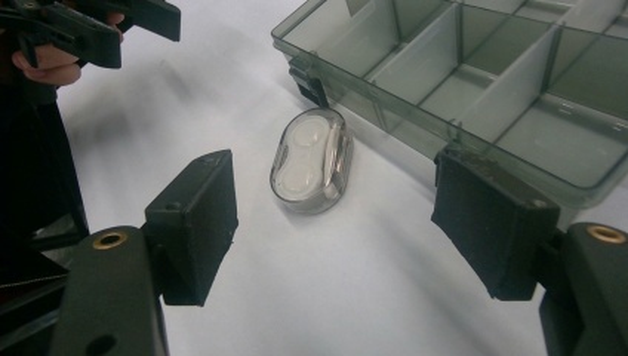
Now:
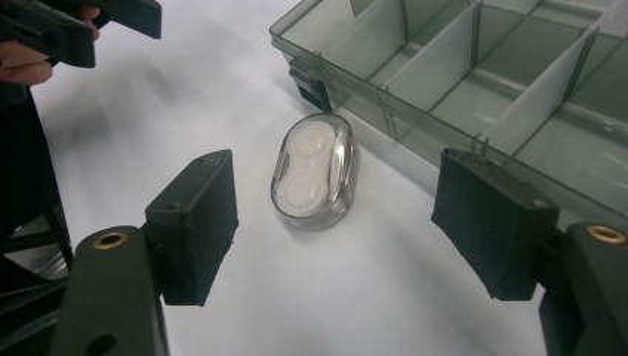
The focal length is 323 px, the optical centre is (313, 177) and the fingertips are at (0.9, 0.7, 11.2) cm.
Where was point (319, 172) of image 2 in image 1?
[314, 161]
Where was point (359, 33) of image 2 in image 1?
[352, 34]
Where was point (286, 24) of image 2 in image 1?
[287, 27]
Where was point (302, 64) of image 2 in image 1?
[300, 63]
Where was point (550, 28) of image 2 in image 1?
[524, 25]
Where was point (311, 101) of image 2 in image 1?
[310, 98]
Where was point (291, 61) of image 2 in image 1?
[290, 61]
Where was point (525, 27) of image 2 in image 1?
[508, 25]
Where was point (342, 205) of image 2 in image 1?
[335, 190]
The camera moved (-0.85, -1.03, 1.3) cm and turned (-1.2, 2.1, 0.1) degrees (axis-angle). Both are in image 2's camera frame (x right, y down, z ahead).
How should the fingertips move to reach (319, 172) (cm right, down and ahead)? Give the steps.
Match in image 1: (314, 161)
Lens distortion: small
Without the rotation = (314, 161) rotated by (1.2, -2.1, -0.1) degrees = (302, 154)
Disparity in y = 154 - 172 = -18 px
Pixels from centre = 154 - 177 = -23 px
Depth = (focal length · move down - pixels from centre · move ahead) / disparity = (323 · (-1.03) - (-23) · 1.3) / (-18) = (-332.69 - (-29.9)) / (-18) = -302.79 / (-18) = 16.8 cm
Right of the camera = (x - centre x) · depth / focal length = (319 - 313) · 16.8 / 323 = 0.3 cm
Down from the camera = (y - centre y) · depth / focal length = (172 - 177) · 16.8 / 323 = -0.3 cm
Offset = (right, down, depth) - fingertips = (0.3, -0.3, 16.8) - (0.9, 0.7, 11.2) = (-0.6, -1.0, 5.6) cm
If I closed now, would that point be between the fingertips? no
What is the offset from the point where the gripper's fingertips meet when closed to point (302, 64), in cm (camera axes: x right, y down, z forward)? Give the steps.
Match in image 1: (300, 63)
Lens distortion: small
Without the rotation = (300, 63) rotated by (1.2, -2.1, -0.1) degrees = (288, 55)
Disparity in x = 288 - 302 = -14 px
Pixels from centre = 288 - 313 = -25 px
Depth = (focal length · move right - pixels from centre · move ahead) / disparity = (323 · (-0.85) - (-25) · 1.3) / (-14) = (-274.55 - (-32.5)) / (-14) = -242.05 / (-14) = 17.3 cm
Right of the camera = (x - centre x) · depth / focal length = (302 - 313) · 17.3 / 323 = -0.6 cm
Down from the camera = (y - centre y) · depth / focal length = (64 - 177) · 17.3 / 323 = -6.1 cm
Offset = (right, down, depth) - fingertips = (-0.6, -6.1, 17.3) - (0.9, 0.7, 11.2) = (-1.5, -6.8, 6.1) cm
If I closed now, would that point be between the fingertips? no
